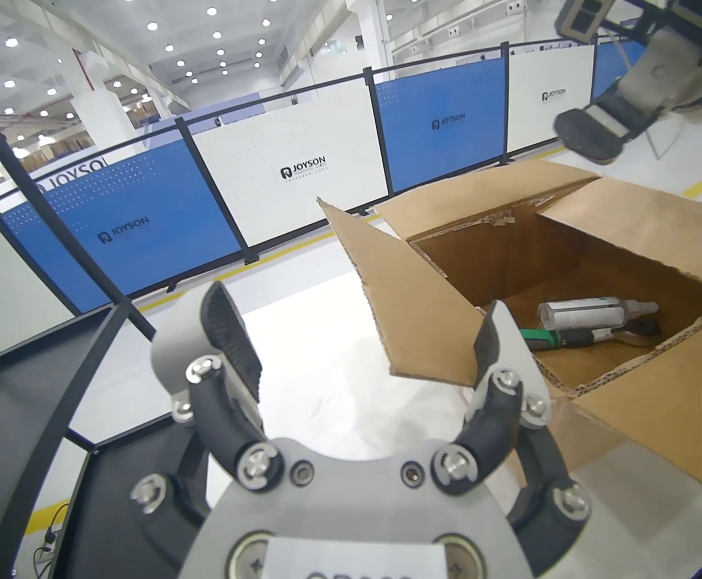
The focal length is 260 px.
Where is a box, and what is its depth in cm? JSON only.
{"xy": [525, 234], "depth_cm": 36.0}
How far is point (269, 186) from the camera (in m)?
2.215
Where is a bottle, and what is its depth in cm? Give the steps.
Position in the image: (593, 312)
Endpoints: (597, 297), (598, 328)
Apparent size = sqrt((598 - 597)**2 + (328 - 297)**2) = 31 px
Actual size ~ 3.8 cm
Depth = focal length * actual size / apparent size = 260 * 3.8 / 31 = 31.9 cm
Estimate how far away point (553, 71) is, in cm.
259.0
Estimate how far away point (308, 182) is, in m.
2.308
